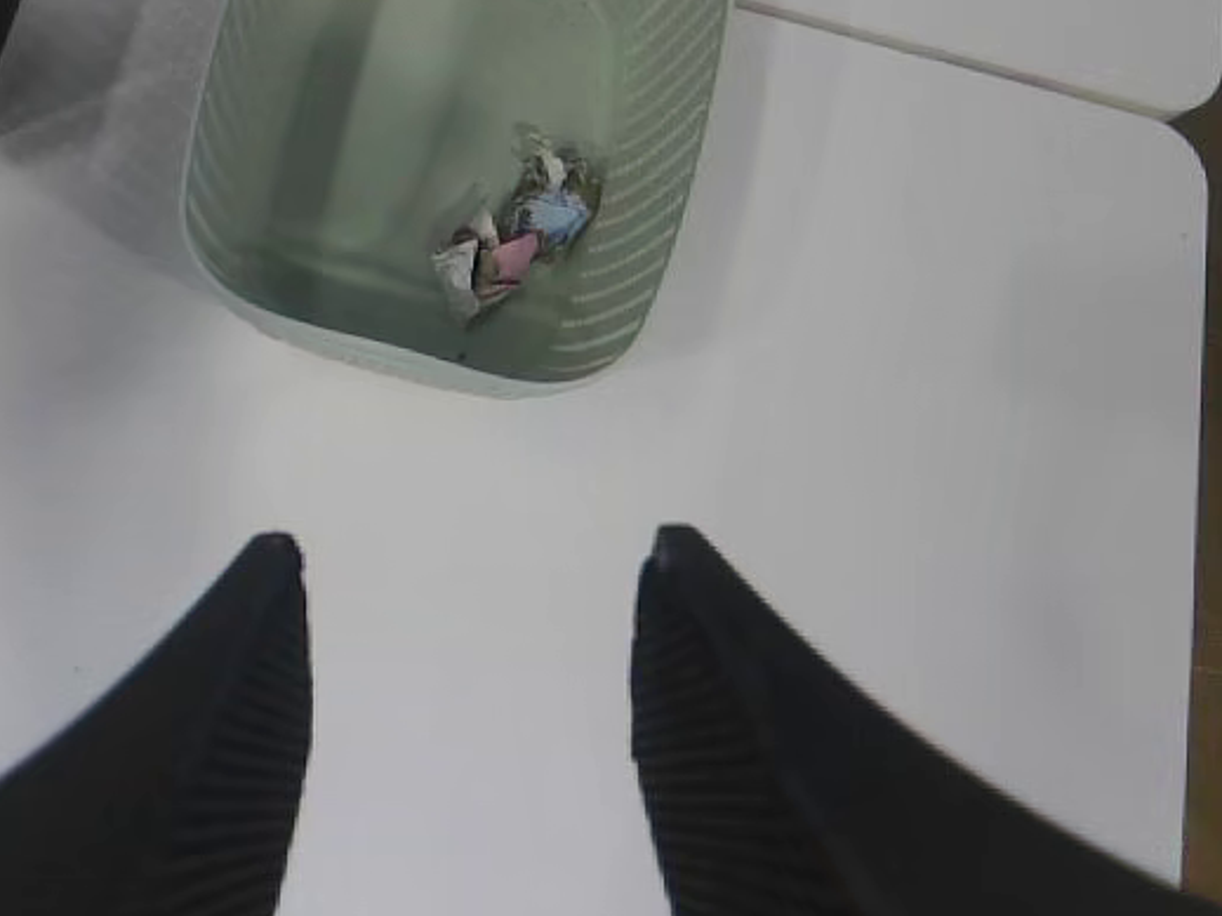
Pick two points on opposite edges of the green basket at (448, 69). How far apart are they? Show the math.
True span ≈ 15.8 cm
Endpoints: (227, 11), (703, 136)
Span in the image = √((703 - 227)² + (136 - 11)²) = 492 px
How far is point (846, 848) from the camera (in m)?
0.067
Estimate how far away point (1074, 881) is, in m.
0.062
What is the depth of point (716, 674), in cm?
8.9
